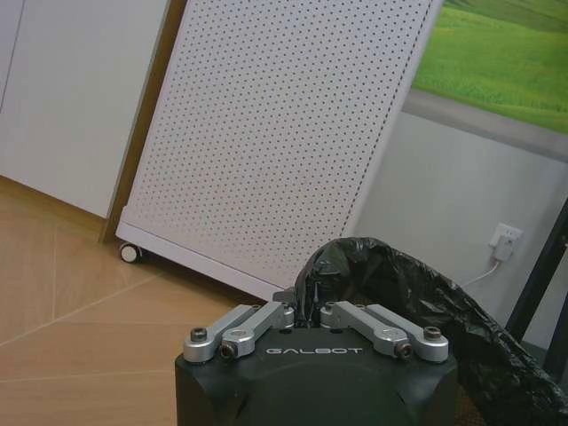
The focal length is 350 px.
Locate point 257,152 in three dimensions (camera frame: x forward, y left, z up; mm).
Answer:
(807, 63, 153)

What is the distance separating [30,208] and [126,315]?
1.914 ft

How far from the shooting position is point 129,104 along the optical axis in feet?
2.902

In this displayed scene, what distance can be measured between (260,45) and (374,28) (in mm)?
251

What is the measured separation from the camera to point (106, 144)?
908 mm

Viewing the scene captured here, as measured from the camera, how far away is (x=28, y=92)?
0.936 meters

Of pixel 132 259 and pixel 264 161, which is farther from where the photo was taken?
pixel 132 259

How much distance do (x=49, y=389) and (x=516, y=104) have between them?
142.4 centimetres

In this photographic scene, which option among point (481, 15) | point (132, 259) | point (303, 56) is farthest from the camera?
point (481, 15)

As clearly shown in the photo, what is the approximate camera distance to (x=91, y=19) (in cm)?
88.2

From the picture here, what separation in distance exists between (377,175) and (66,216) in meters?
0.997

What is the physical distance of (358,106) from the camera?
2.478ft

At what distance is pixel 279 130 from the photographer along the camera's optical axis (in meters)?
0.793

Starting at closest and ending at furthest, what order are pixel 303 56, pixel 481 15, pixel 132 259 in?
pixel 303 56 → pixel 132 259 → pixel 481 15

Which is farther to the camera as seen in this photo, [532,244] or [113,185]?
[532,244]

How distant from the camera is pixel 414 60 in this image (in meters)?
0.734

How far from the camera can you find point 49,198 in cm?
98.4

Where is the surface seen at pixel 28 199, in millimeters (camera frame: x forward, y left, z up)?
(1004, 742, 56)

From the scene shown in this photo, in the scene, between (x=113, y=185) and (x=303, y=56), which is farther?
(x=113, y=185)

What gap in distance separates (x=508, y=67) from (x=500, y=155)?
0.290 m

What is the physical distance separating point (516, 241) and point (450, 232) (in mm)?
217

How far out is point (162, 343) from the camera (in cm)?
63.0

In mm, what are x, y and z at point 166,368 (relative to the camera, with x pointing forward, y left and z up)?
(568, 194, -246)
